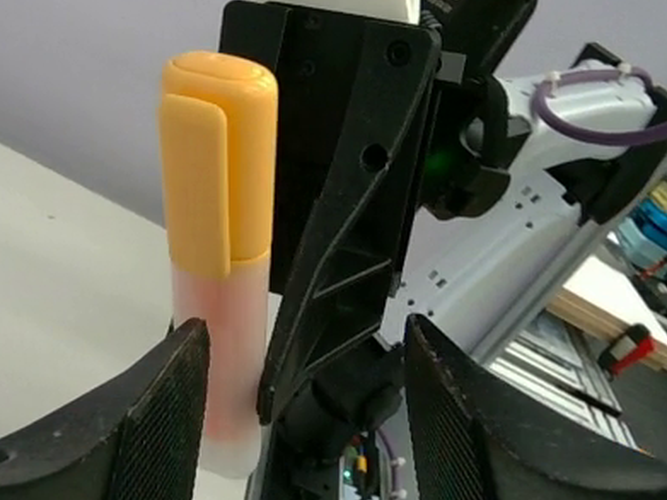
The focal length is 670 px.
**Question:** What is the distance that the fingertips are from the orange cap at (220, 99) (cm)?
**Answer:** 5.5 centimeters

